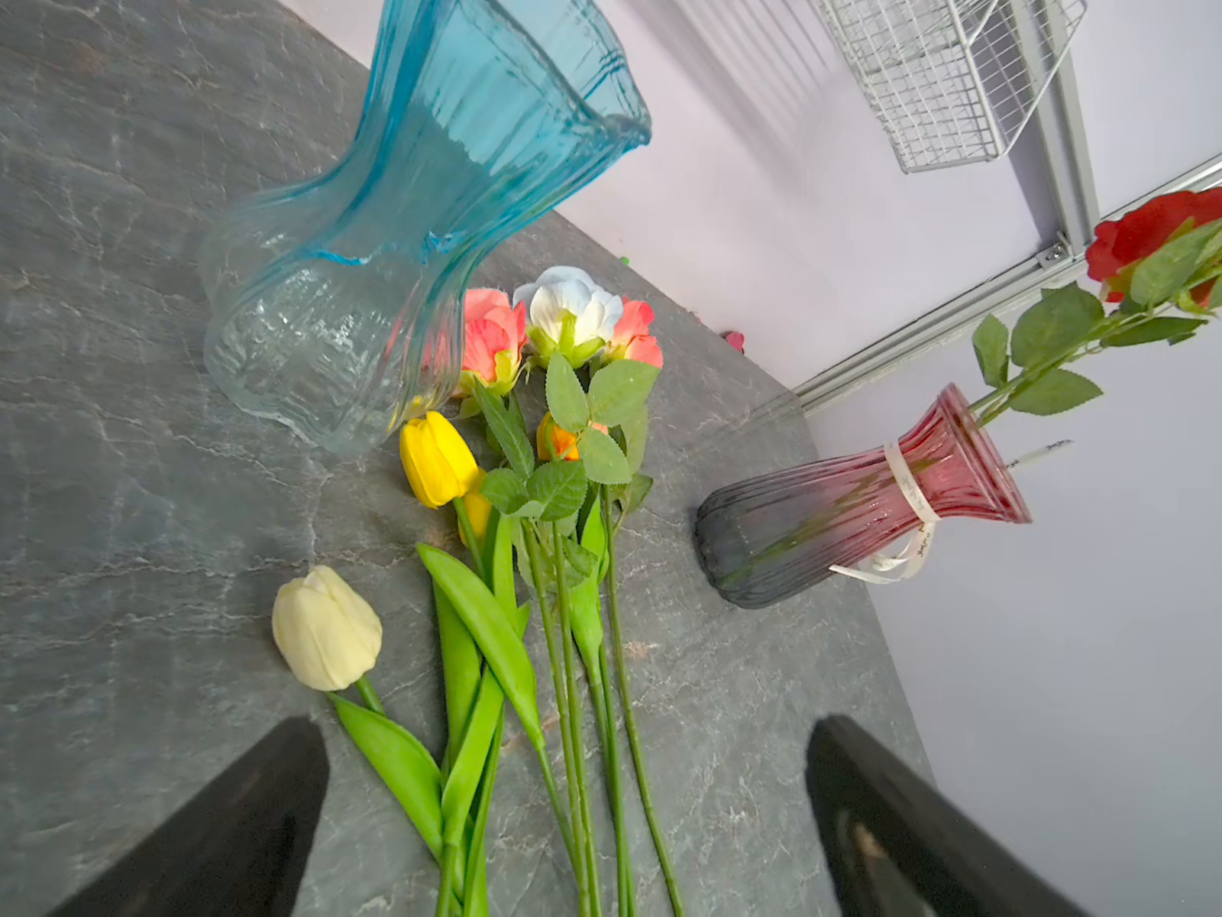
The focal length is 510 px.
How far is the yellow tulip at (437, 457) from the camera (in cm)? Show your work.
Physical size ~ 3.2 cm
Opposite edges: (406, 473), (465, 443)
Size in the image = sqrt((465 - 406)**2 + (473 - 443)**2) = 66 px
Depth = focal length * physical size / size in the image = 510 * 3.2 / 66 = 24.7 cm
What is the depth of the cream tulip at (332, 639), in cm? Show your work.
Physical size ~ 4.3 cm
Opposite edges: (294, 579), (357, 679)
Size in the image = sqrt((357 - 294)**2 + (679 - 579)**2) = 118 px
Depth = focal length * physical size / size in the image = 510 * 4.3 / 118 = 18.6 cm
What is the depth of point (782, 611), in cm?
52.2
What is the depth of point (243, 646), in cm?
20.2
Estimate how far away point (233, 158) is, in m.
0.290
